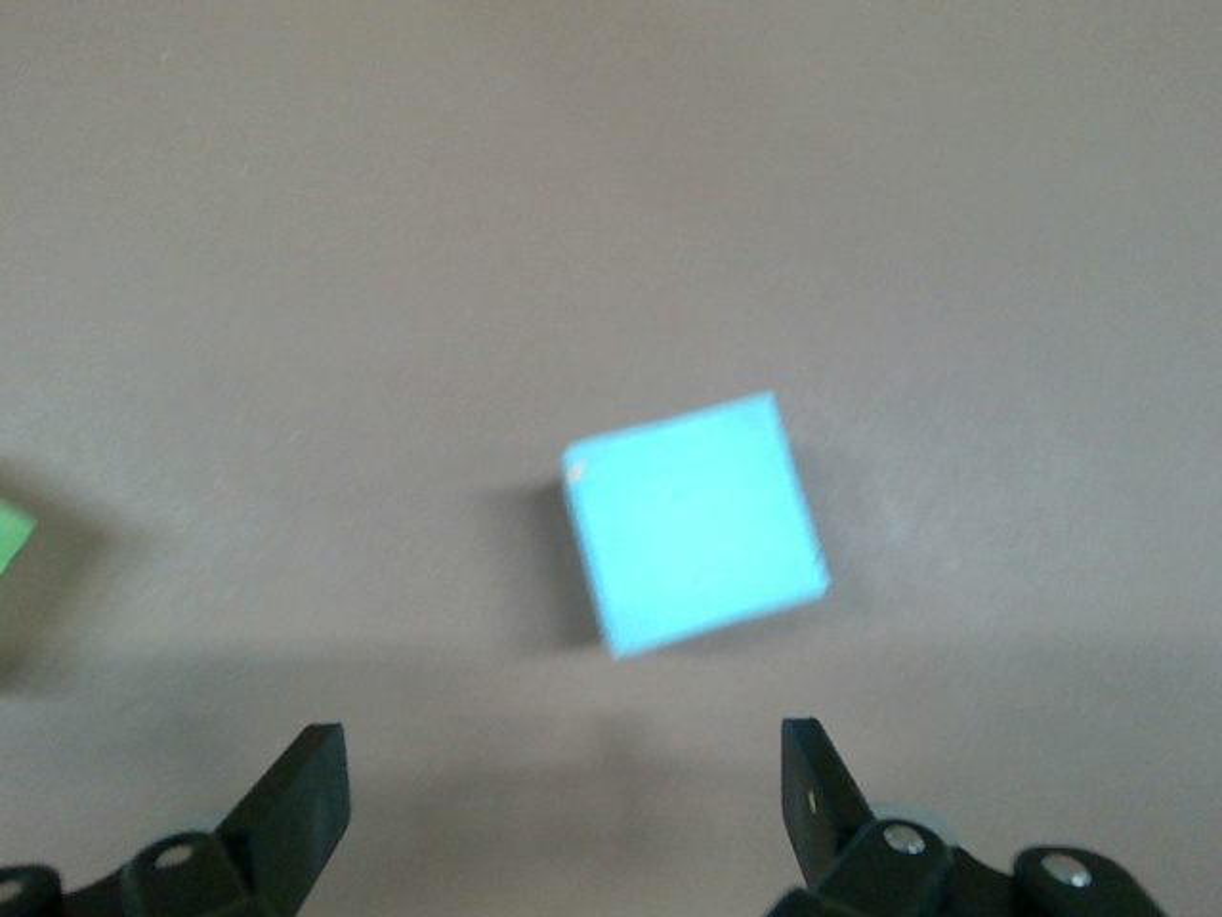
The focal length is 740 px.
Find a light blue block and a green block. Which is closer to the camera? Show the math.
Light blue block: at (694, 530), depth ≈ 20.7 cm
Green block: at (14, 524), depth ≈ 24.1 cm
Compare the depths: 20.7 < 24.1
Closer to the camera: light blue block
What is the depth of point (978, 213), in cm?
28.8
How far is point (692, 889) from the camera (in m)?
0.24
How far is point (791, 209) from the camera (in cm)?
28.4
